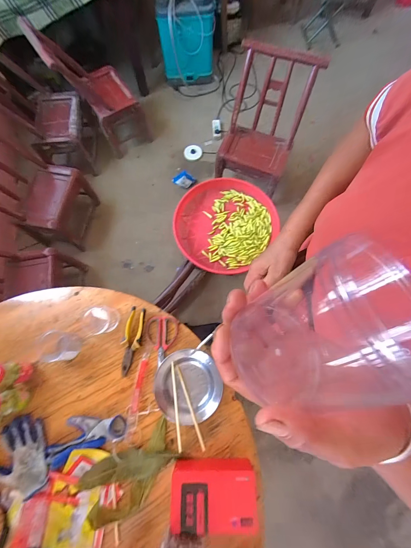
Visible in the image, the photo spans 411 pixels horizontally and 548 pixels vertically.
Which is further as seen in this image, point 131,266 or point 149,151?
point 149,151

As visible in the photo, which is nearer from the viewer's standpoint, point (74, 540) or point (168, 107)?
point (74, 540)

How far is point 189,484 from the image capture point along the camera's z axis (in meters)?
0.575

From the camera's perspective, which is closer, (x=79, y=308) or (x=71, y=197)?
(x=79, y=308)

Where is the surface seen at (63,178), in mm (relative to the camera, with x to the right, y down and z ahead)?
(-752, -508, 1274)

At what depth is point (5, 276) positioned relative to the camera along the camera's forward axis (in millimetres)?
1097

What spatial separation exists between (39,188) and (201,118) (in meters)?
1.191

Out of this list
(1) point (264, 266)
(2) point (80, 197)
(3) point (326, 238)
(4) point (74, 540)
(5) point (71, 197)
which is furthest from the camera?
(2) point (80, 197)

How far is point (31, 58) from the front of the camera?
4.202 ft

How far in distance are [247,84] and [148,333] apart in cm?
173.9

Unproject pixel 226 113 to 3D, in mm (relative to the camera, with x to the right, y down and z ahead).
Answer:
(139, -1057, 1581)

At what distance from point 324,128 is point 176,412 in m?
1.839

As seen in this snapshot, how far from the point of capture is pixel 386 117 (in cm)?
30.5

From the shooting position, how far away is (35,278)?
1154 millimetres

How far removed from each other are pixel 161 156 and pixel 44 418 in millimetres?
1551

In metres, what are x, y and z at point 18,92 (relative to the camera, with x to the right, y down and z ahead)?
(-1.013, -0.986, 1.300)

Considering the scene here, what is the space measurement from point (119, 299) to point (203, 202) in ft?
2.022

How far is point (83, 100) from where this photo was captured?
4.502ft

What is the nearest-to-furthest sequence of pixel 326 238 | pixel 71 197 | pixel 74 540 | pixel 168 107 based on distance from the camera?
pixel 326 238 < pixel 74 540 < pixel 71 197 < pixel 168 107

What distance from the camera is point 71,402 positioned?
0.691 metres

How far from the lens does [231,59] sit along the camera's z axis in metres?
1.907

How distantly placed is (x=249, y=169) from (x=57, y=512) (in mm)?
1503

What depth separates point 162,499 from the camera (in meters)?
0.631
